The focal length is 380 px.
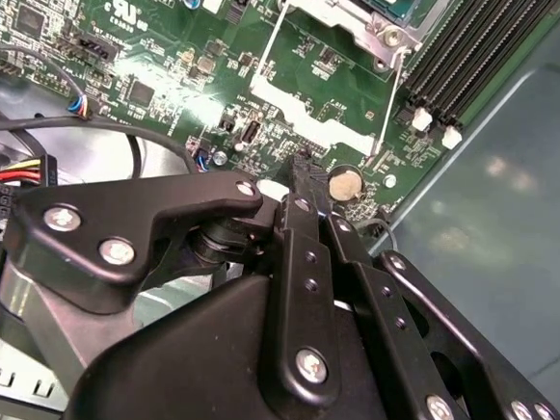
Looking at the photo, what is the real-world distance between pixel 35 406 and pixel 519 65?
30.8cm

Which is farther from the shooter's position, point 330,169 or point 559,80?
point 330,169

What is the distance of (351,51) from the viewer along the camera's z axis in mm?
188

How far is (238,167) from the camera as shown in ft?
0.722

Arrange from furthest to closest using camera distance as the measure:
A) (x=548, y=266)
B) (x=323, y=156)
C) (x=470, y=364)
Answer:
(x=323, y=156), (x=548, y=266), (x=470, y=364)

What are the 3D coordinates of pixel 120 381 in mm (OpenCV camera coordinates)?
(-23, 25, 54)

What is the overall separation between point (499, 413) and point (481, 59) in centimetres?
16.9

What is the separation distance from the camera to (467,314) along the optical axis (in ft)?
0.546

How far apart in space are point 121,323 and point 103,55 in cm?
15.4

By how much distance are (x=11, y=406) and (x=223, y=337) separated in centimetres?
19.7

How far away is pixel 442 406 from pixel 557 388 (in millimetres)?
84

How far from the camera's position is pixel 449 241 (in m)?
0.194

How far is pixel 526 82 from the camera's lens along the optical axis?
7.42 inches

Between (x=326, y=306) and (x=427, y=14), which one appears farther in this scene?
(x=427, y=14)

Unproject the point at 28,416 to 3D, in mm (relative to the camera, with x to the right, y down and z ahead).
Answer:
(-134, 110, 201)

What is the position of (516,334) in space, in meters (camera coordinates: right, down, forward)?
(0.088, 0.047, 0.144)

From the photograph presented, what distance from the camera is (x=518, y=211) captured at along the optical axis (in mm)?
165

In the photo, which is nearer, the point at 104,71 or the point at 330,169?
the point at 104,71

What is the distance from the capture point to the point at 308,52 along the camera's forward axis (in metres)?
0.187

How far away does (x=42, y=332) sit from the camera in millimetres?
68

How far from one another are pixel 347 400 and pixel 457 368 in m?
0.047

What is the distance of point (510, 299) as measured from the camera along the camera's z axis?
0.498 ft

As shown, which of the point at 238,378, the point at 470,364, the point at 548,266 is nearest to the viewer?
the point at 238,378
